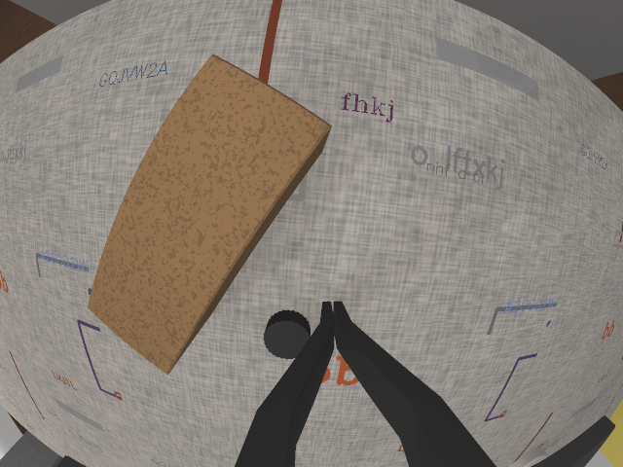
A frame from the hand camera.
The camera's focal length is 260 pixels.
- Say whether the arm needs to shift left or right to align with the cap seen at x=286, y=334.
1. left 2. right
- 1
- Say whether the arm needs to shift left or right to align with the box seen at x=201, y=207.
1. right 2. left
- 2
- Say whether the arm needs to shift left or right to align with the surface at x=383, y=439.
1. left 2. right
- 2
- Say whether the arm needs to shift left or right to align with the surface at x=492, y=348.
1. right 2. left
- 1
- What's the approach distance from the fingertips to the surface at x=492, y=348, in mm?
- 8 millimetres
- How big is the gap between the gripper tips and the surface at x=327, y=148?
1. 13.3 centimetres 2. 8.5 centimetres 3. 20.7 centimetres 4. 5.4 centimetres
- 2
